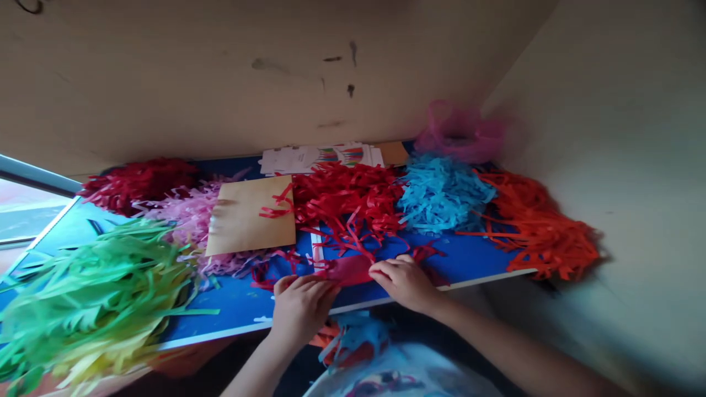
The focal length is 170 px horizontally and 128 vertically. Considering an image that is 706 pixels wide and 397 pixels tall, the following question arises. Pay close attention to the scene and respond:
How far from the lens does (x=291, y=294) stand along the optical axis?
0.274 metres

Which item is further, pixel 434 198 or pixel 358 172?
pixel 358 172

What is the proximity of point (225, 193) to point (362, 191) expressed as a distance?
33.2 cm

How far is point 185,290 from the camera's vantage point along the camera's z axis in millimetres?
322

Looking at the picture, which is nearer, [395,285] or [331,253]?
[395,285]

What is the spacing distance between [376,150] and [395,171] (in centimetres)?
14.7

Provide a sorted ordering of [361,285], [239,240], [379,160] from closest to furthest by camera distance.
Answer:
[239,240], [361,285], [379,160]

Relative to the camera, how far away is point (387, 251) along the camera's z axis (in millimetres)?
389

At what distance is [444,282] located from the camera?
335 millimetres

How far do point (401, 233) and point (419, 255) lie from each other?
0.234 feet

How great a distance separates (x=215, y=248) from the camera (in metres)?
0.341

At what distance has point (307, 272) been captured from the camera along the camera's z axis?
35.4cm

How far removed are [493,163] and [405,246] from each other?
1.517 ft

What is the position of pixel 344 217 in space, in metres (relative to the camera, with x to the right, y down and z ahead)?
(-0.032, 0.064, 0.435)

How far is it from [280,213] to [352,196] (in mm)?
174

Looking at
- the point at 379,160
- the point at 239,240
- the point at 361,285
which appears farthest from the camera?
the point at 379,160

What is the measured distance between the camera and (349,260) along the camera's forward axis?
0.362 metres

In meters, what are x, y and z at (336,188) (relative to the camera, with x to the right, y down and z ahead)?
(-0.055, -0.034, 0.451)

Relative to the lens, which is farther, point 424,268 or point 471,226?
point 471,226

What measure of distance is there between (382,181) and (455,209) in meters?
0.194

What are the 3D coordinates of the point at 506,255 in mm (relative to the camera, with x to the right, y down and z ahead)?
(323, 163, 377)

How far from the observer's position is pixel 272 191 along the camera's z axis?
16.44 inches

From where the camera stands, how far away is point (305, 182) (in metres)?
0.446
